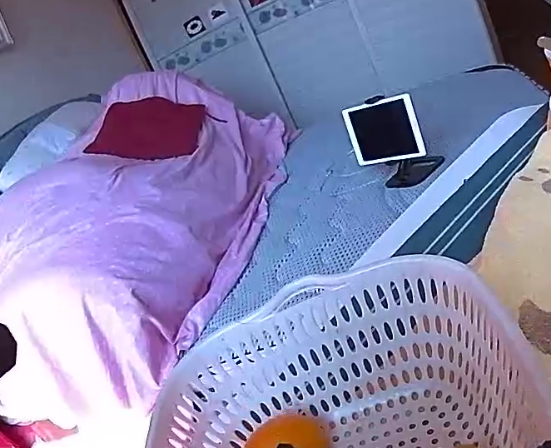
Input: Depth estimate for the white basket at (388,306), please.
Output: Maybe 24.7 centimetres.
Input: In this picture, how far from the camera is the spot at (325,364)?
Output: I'd estimate 25.8 centimetres.
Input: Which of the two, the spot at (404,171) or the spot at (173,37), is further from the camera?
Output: Farther: the spot at (173,37)
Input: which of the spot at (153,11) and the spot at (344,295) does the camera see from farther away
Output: Probably the spot at (153,11).
